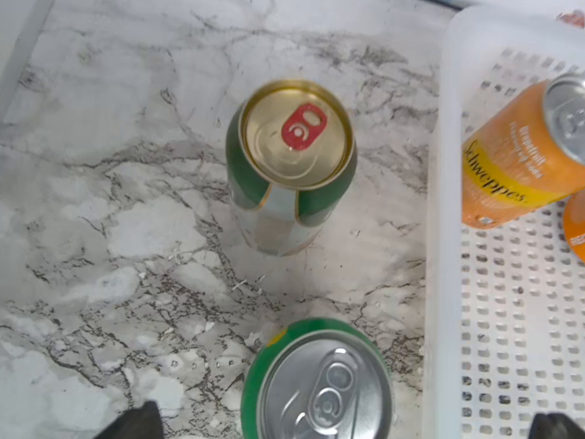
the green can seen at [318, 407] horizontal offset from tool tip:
Left by 10 millimetres.
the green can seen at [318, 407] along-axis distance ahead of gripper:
41 millimetres.
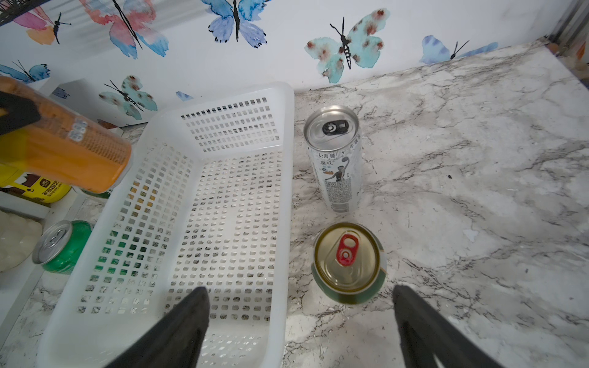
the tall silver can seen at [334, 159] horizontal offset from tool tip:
Right by 35 millimetres.
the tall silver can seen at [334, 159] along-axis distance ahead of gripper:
119 millimetres.
